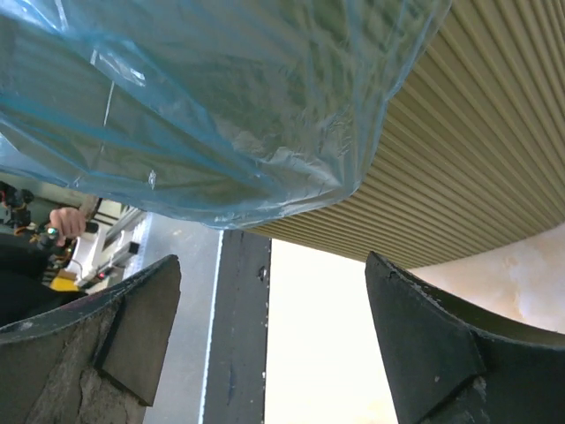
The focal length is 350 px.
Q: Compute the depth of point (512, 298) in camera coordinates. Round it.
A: 23 cm
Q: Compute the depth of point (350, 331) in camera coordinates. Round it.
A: 32 cm
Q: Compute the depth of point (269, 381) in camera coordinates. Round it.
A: 38 cm
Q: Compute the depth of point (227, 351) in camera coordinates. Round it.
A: 44 cm
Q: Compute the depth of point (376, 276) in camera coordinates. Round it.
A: 13 cm
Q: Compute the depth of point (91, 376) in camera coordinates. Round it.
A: 8 cm
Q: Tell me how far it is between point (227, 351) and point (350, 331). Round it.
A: 20 cm
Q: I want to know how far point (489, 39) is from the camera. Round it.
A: 12 cm
